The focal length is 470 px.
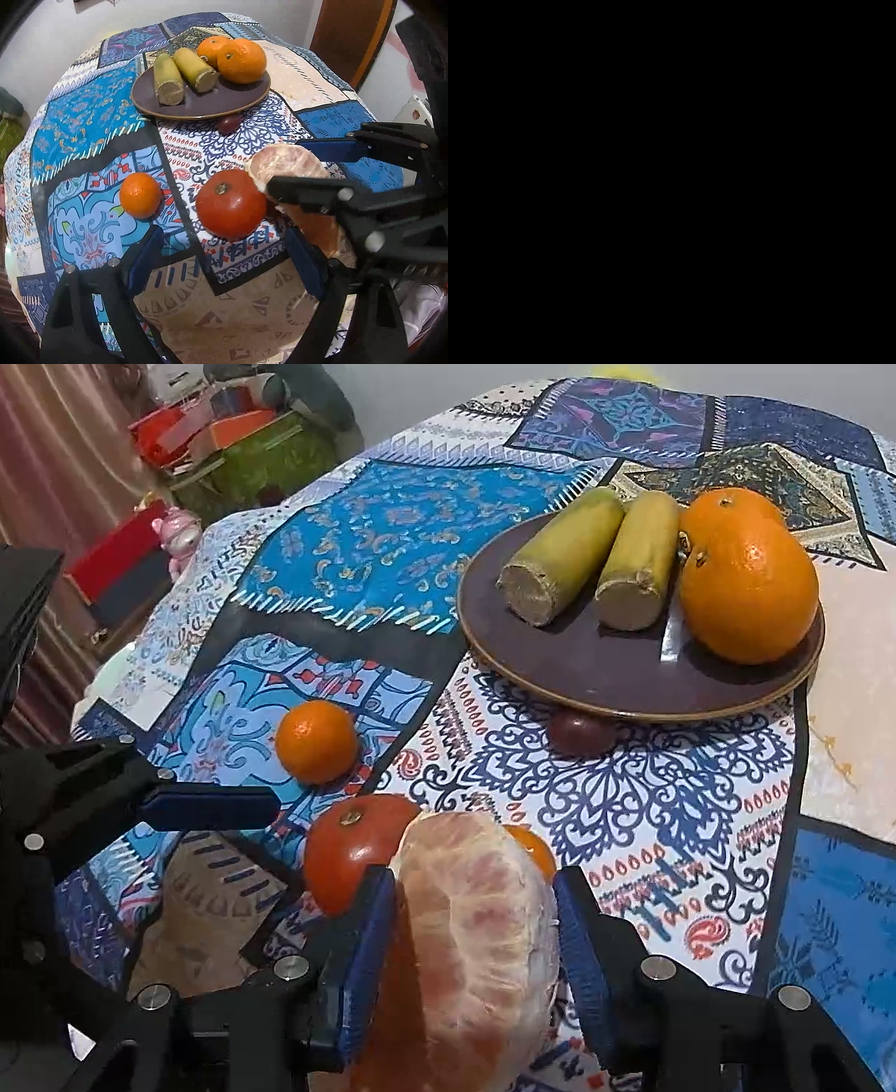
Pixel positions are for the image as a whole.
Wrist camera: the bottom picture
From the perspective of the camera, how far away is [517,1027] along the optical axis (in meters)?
0.090

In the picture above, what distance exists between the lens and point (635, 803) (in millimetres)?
161

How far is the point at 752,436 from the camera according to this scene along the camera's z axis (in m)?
0.346

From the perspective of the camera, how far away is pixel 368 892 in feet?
0.336

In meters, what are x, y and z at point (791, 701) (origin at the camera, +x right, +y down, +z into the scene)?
(0.157, -0.015, 0.173)

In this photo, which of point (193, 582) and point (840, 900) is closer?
point (840, 900)

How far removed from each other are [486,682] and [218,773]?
0.455ft

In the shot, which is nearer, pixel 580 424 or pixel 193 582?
pixel 193 582

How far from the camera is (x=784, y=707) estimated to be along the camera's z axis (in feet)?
0.562

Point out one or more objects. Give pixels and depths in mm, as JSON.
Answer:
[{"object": "peeled pomelo segment", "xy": [476, 947], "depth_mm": 102}, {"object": "glossy dark brown plate", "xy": [636, 690], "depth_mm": 188}]

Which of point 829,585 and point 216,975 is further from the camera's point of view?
point 829,585

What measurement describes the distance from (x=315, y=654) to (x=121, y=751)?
14.4 centimetres

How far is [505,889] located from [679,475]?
0.407 m

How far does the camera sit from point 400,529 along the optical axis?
1.116 ft

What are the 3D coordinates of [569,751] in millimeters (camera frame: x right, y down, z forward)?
(48, 9, 183)

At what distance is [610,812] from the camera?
161 millimetres

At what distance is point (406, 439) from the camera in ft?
1.537

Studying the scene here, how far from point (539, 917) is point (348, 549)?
30.9 centimetres
